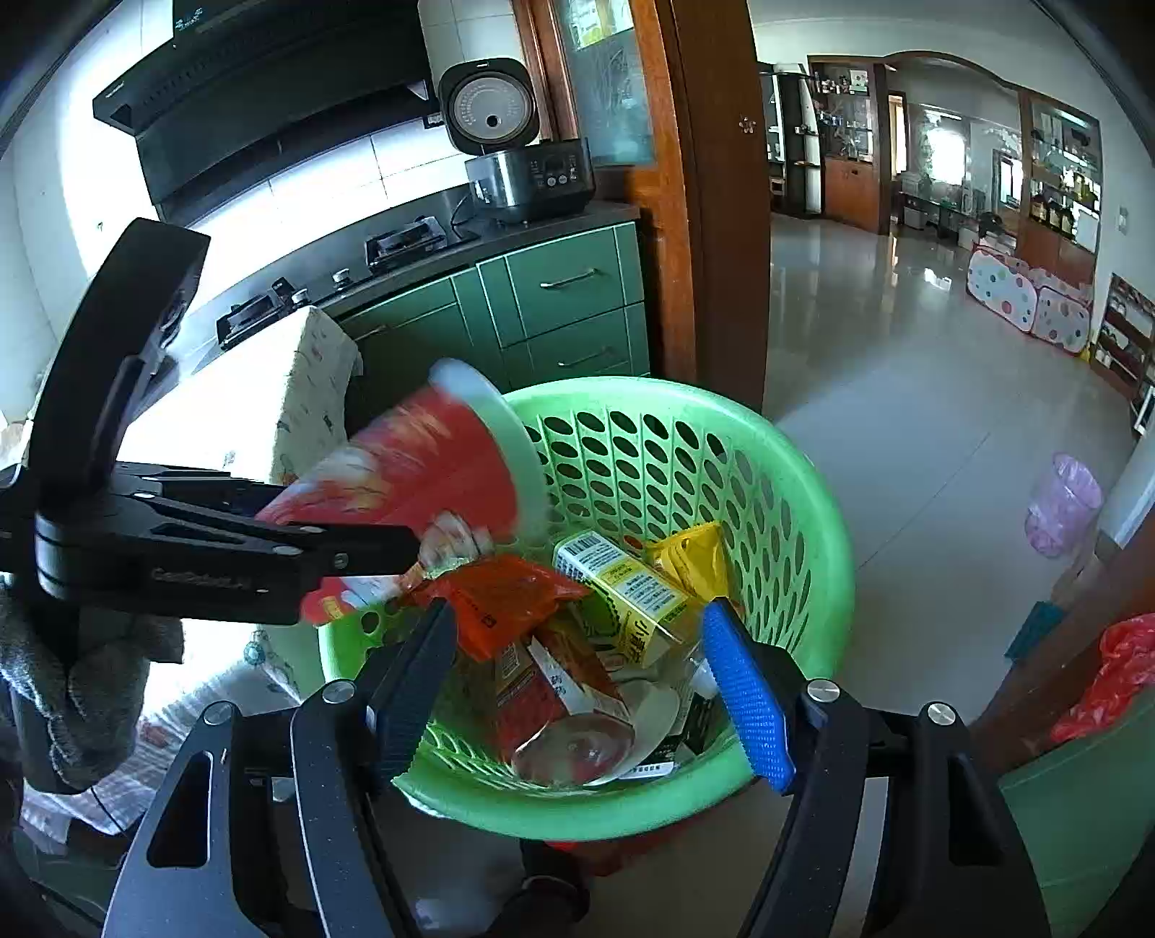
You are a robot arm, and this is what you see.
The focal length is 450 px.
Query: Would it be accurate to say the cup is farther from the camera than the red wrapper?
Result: no
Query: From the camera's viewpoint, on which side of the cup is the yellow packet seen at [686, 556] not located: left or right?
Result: left
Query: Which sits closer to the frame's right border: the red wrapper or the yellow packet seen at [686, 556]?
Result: the yellow packet
